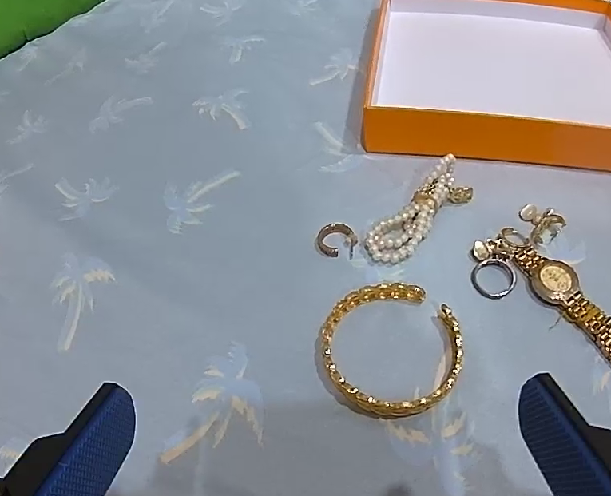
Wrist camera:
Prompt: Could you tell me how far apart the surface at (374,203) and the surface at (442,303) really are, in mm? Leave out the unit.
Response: 68

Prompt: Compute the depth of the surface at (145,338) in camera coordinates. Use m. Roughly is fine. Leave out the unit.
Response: 0.21

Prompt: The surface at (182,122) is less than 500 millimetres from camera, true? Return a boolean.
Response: True

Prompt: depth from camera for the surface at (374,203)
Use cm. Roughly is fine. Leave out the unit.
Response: 25

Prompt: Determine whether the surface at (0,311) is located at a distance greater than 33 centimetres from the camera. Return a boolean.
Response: False

